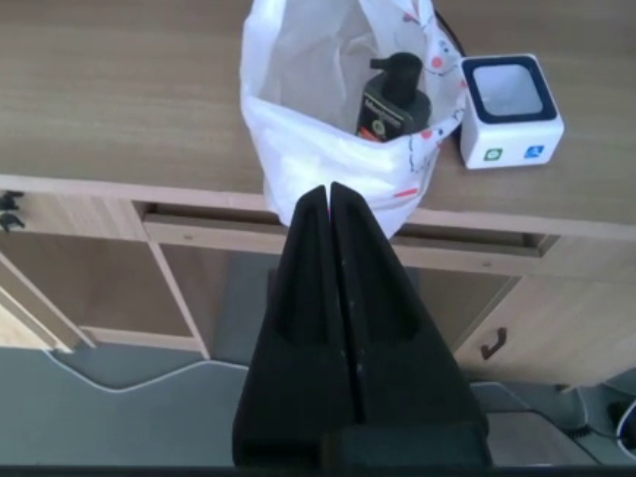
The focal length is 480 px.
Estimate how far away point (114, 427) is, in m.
1.068
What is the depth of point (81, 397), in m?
1.106
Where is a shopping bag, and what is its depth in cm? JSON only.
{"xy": [293, 135], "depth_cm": 44.1}
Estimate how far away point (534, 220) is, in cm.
51.2
